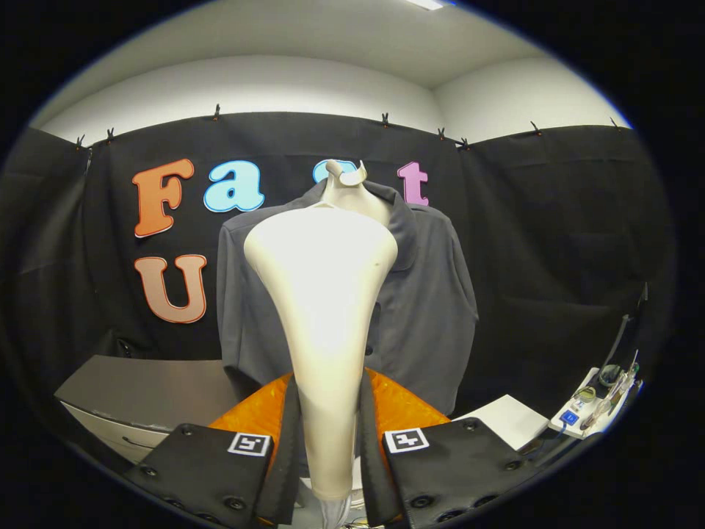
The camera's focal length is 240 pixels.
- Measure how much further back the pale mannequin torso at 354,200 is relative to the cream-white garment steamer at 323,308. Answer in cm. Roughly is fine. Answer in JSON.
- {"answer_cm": 26}
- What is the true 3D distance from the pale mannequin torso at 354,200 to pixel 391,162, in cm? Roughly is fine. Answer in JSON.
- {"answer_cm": 88}
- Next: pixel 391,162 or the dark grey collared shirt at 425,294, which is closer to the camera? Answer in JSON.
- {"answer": "dark grey collared shirt at 425,294"}
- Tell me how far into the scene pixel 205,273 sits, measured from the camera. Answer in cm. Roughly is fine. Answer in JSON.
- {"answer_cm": 84}
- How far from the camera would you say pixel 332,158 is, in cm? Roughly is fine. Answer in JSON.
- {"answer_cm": 99}
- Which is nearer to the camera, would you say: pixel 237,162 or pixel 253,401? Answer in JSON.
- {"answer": "pixel 253,401"}
